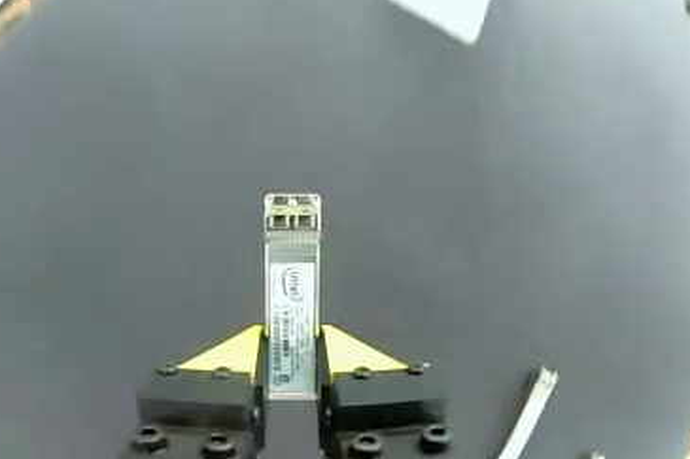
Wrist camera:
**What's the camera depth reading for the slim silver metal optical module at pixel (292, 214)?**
111 millimetres

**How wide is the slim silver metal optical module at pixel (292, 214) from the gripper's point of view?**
15 millimetres

